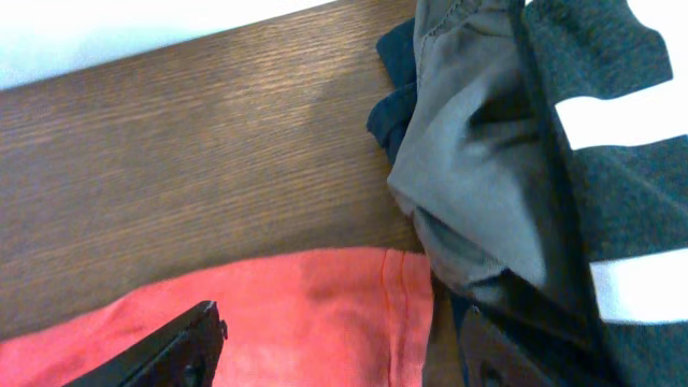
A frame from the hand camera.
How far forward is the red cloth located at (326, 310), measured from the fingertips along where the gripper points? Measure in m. Approximately 0.029 m.
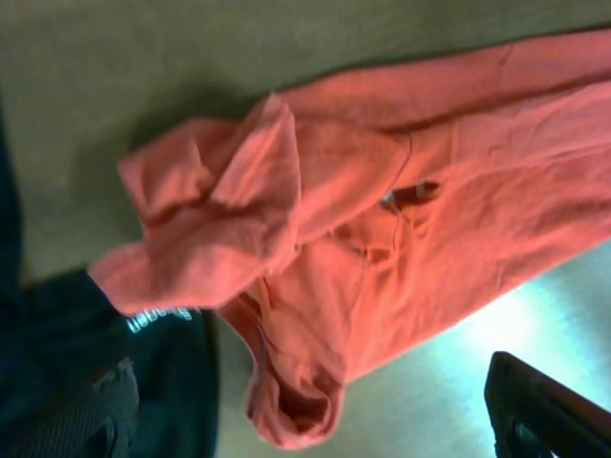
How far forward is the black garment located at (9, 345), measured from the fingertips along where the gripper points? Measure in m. Approximately 0.133 m.
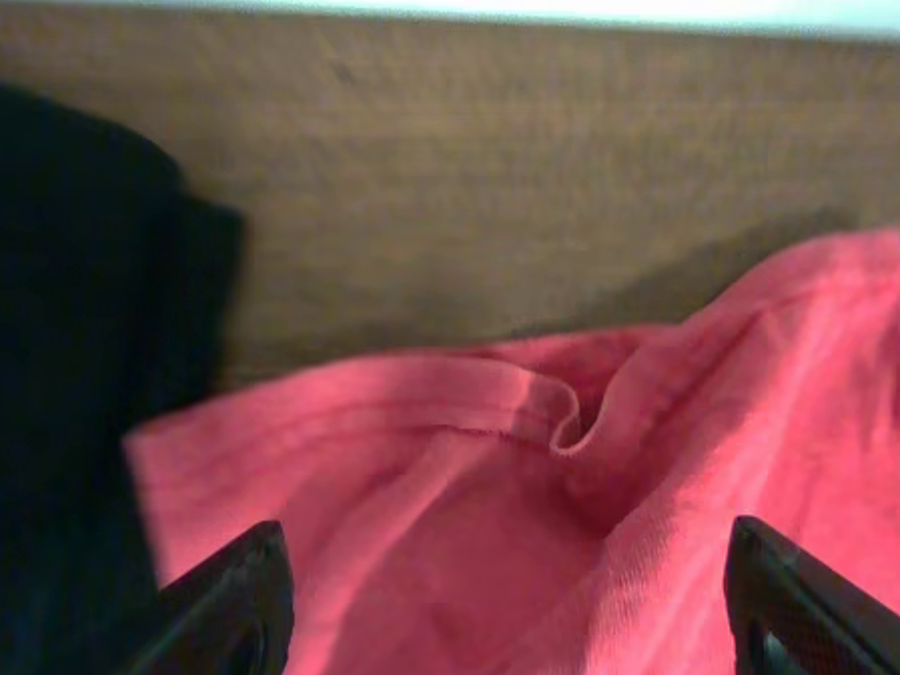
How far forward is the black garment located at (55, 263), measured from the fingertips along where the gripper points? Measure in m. Approximately 0.041 m.
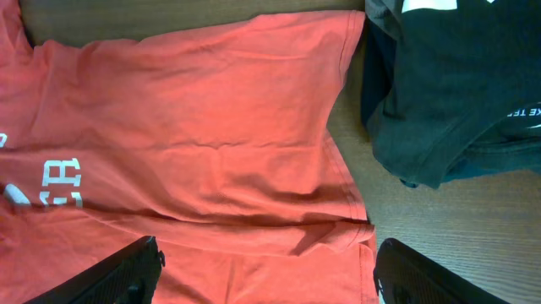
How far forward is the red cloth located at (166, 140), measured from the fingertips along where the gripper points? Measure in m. Approximately 0.234 m.
